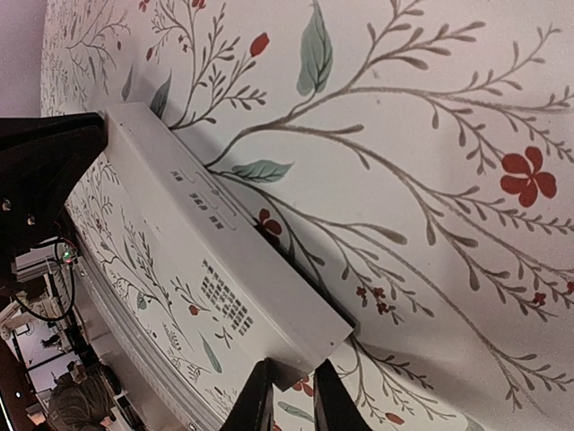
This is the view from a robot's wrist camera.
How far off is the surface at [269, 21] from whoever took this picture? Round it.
3 inches
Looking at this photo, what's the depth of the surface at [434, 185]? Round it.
3 inches
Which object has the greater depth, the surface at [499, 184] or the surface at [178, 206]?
the surface at [178, 206]
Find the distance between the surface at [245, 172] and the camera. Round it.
4 inches
